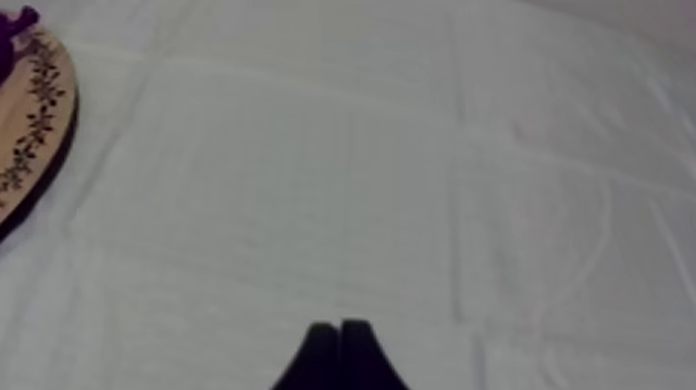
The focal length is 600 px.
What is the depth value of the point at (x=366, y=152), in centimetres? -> Approx. 39.6 centimetres.
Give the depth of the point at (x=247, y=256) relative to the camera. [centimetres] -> Approx. 31.6 centimetres.
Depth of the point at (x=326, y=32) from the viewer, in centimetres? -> Approx. 48.8 centimetres.
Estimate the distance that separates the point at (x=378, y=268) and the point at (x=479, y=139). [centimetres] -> Approx. 15.3 centimetres.
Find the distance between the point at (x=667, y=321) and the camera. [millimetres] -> Approx. 355 millimetres.
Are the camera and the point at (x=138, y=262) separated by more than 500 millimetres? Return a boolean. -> False
